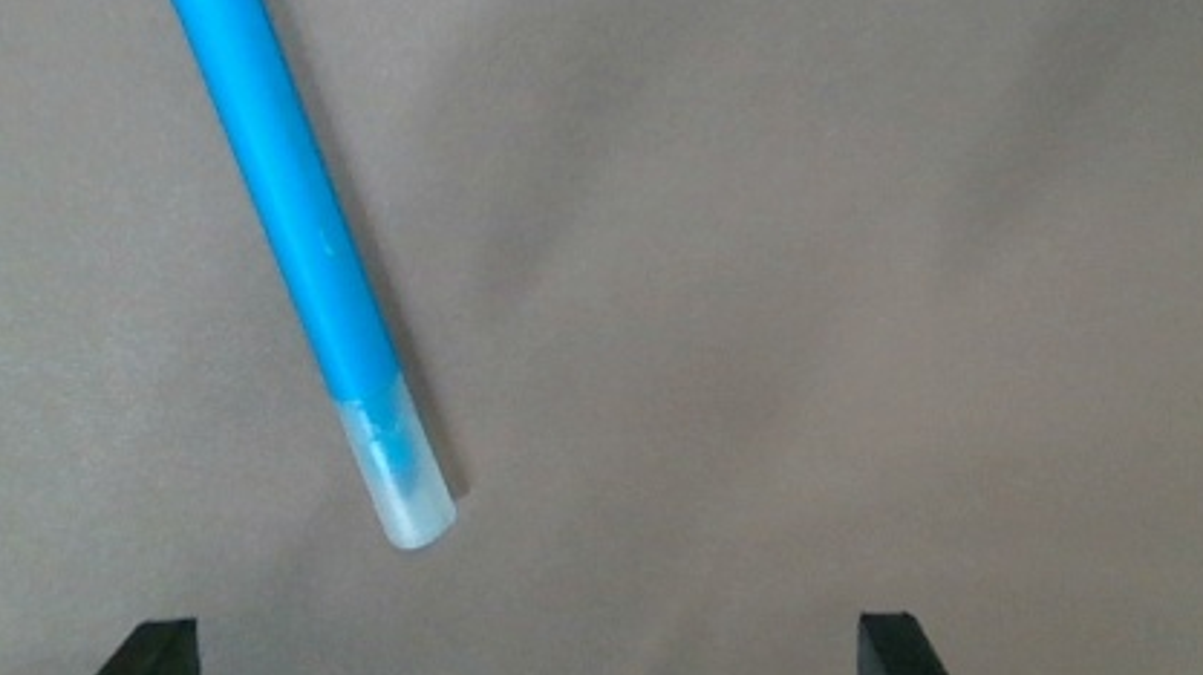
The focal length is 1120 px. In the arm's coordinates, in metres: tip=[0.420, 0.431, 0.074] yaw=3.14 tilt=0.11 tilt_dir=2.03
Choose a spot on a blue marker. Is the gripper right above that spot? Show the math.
Blue marker: at (301, 226)
Going straight down, the gripper lands at: (532, 433)
Error right in the image ≈ -0.042 m
Error up in the image ≈ 0.050 m
Image right, in the arm's axes = (cos(yaw), sin(yaw)) = (cos(3.14), sin(3.14)) = (-1.000, 0.002)
Image up, in the arm's axes = (-sin(yaw), cos(yaw)) = (-0.002, -1.000)
Move = error right × image right + error up × image up = -0.042 × (-1.000, 0.002) + 0.050 × (-0.002, -1.000) = (0.042, -0.050) m
New position = tip + move = (0.420, 0.431) + (0.042, -0.050) = (0.462, 0.381) m
Distance to move = √(0.042² + (-0.050)²) = 0.065 m
Lined up (within 0.02 m)? 0.065 ≥ 0.02, so no
